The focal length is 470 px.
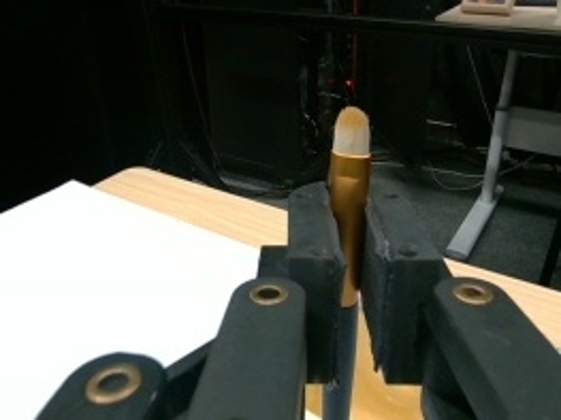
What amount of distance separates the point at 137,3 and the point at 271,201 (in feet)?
2.644

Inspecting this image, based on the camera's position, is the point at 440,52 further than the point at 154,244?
Yes

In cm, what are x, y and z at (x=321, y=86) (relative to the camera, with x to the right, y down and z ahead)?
(17.7, -53.7, 198.8)

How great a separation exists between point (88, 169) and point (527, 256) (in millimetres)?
1473

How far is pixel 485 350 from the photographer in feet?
0.188

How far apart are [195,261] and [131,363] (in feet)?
1.402

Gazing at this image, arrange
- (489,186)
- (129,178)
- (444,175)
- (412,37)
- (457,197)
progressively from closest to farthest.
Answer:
(129,178)
(412,37)
(489,186)
(457,197)
(444,175)

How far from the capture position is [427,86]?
1745 mm

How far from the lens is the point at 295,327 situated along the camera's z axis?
2.49 inches

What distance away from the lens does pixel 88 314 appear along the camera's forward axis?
16.63 inches

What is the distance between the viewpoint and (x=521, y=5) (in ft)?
3.754

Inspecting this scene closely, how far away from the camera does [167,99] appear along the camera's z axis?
1.545 m

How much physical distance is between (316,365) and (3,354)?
0.397 metres

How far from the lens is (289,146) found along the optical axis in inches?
68.25

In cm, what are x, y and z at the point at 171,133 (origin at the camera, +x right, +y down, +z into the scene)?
(-37.2, -26.5, 160.5)

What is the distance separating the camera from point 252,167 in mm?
1806

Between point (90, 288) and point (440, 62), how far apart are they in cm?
177.4

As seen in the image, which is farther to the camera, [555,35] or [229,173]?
[229,173]

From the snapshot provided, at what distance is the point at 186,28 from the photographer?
58.92 inches

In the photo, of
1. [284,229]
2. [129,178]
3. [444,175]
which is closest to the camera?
[284,229]

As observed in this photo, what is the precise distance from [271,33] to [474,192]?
98.1 cm

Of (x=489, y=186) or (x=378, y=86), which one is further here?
(x=378, y=86)

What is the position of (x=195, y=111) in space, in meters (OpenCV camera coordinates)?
(-0.297, -0.345, 1.629)
